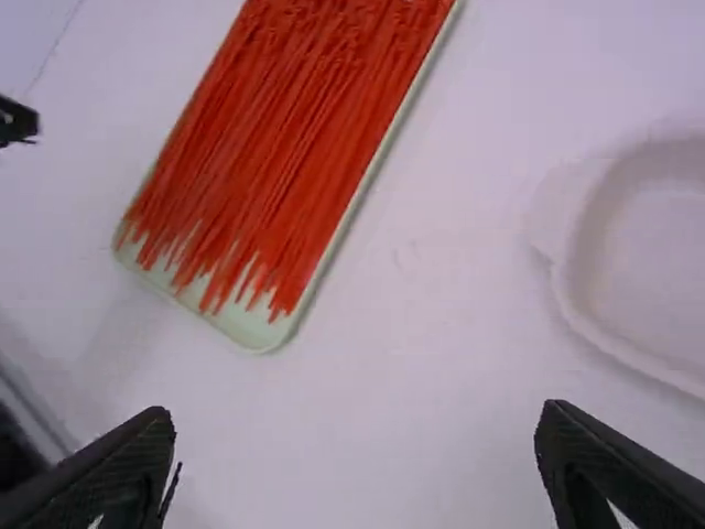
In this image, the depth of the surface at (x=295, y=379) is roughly 13.3 in.
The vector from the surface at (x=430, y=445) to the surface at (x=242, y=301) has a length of 7.8 in.
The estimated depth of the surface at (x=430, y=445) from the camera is 11.2 in.
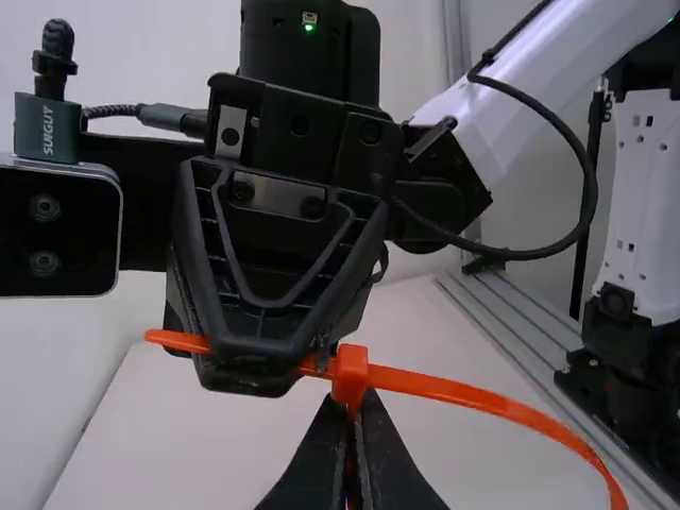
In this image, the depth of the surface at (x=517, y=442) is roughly 19.6 in.
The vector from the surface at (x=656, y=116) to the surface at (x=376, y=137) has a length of 11.7 in.
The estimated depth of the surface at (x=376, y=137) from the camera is 5.4 in.
